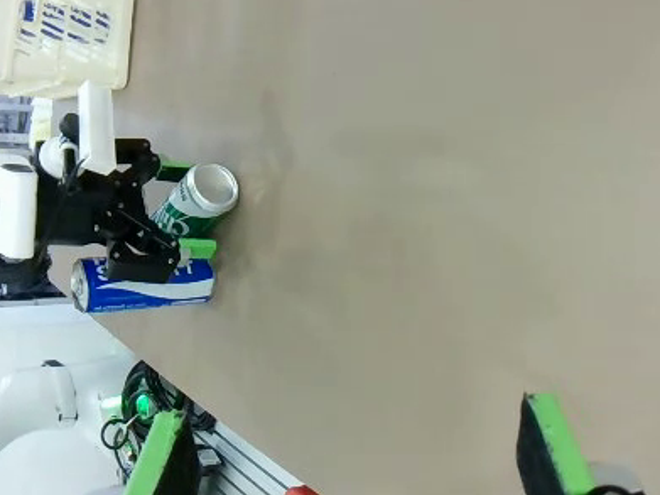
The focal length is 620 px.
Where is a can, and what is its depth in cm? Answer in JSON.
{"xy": [95, 294], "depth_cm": 48.0}
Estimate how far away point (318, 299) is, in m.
0.44
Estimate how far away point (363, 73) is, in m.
0.40
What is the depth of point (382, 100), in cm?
38.7
